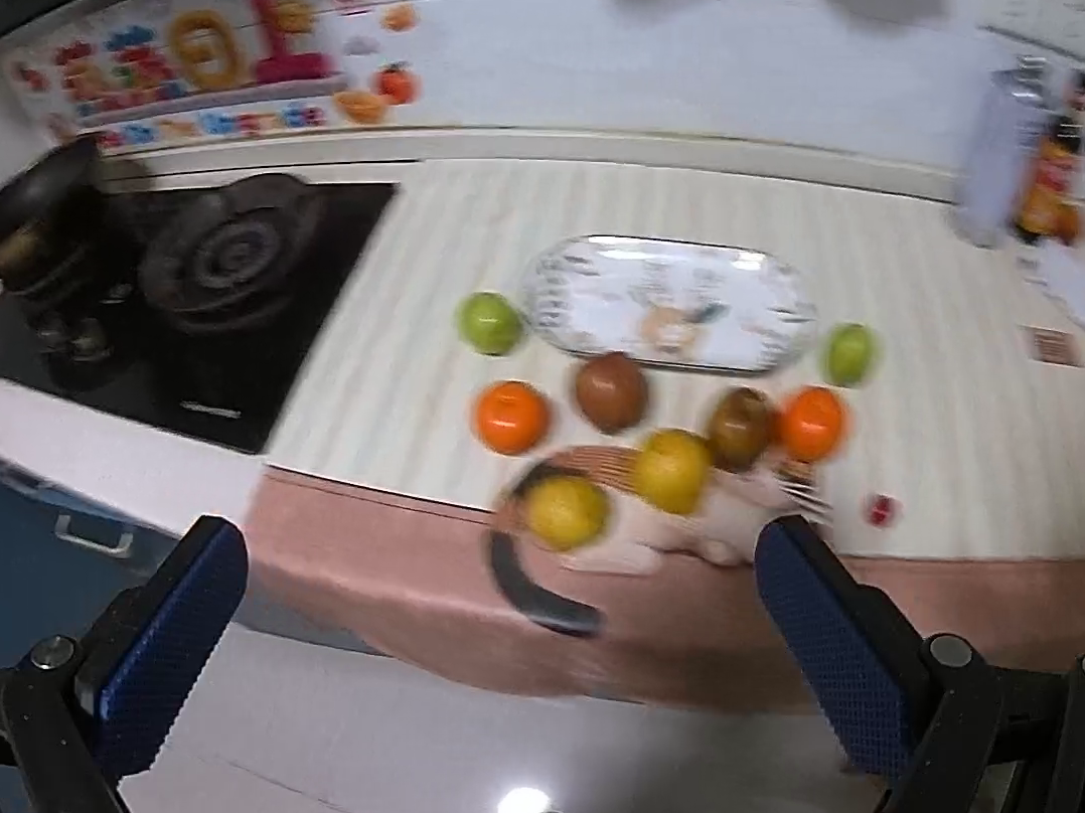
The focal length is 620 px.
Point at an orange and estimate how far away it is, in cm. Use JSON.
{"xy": [508, 416], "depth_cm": 49.3}
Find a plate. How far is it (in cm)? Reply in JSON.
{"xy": [659, 302], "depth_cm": 59.4}
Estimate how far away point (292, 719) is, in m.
1.07
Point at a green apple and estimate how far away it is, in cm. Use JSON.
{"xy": [486, 320], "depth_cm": 55.6}
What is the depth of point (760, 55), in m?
0.60
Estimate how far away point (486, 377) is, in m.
0.57
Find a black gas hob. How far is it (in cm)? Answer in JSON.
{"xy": [112, 351], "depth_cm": 66.8}
